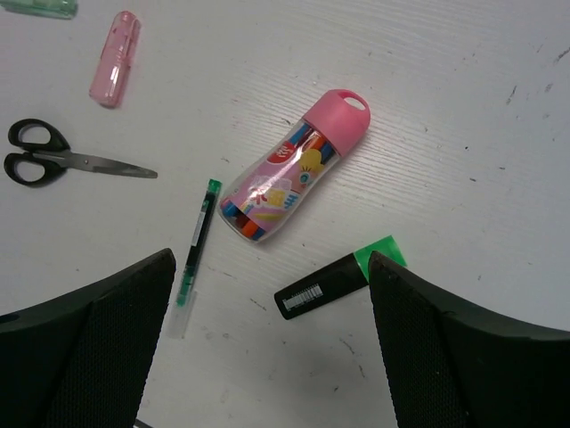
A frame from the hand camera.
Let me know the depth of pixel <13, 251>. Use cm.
34.4 cm

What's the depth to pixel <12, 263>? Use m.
0.344 m

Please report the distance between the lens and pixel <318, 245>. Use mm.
286 mm

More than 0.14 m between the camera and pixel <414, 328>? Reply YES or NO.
NO

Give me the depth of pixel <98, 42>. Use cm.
32.8 cm

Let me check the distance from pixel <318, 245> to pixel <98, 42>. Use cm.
28.2 cm

